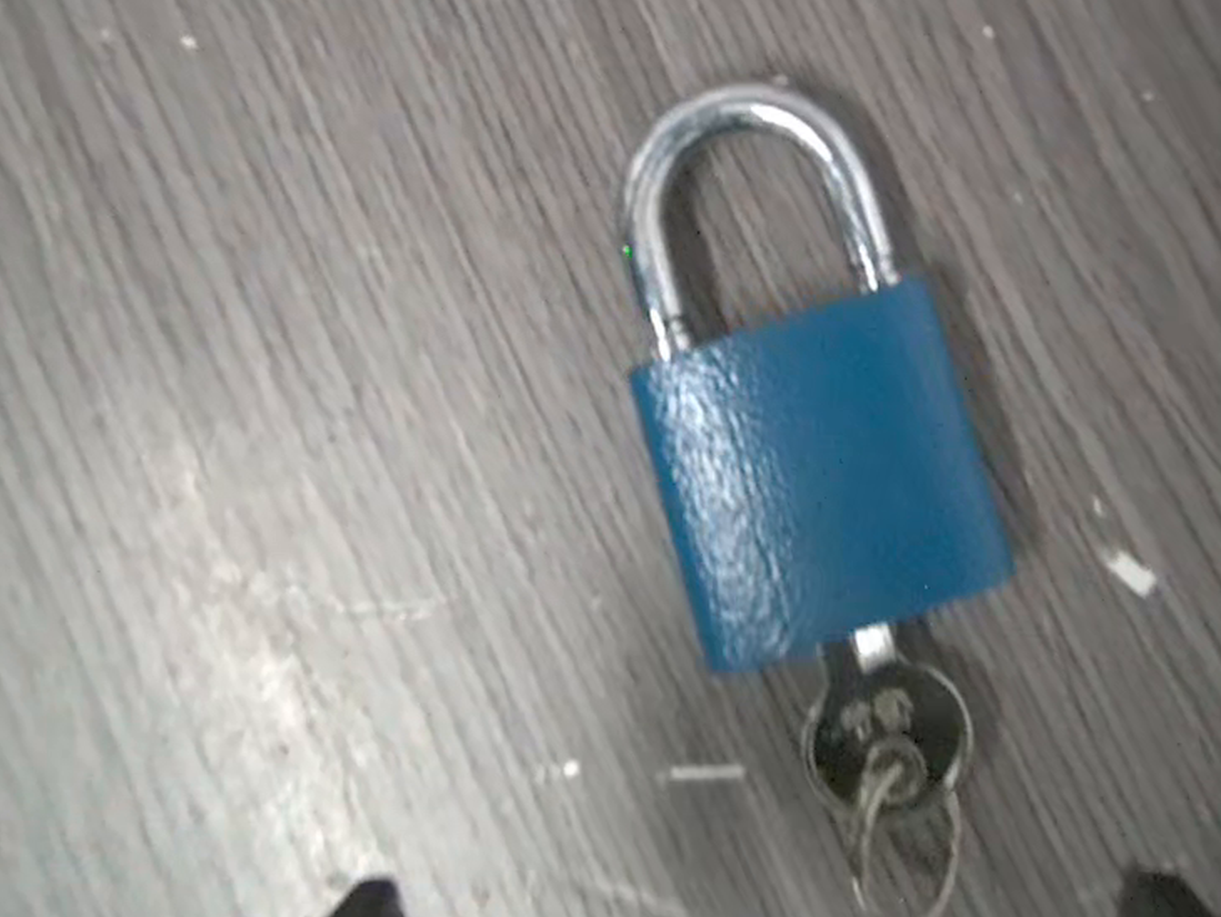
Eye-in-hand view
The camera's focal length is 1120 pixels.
1. To hold on to the padlock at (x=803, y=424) with a single half-width crop, which side should I cut away, right or left?
left
2. Suppose the padlock gets bumped leftward in the photo. Does that move it toward the centre?
yes
3. If you swept your eyes down from the top edge of the picture, which of the padlock or the silver shackle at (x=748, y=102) would you come to first?
the silver shackle
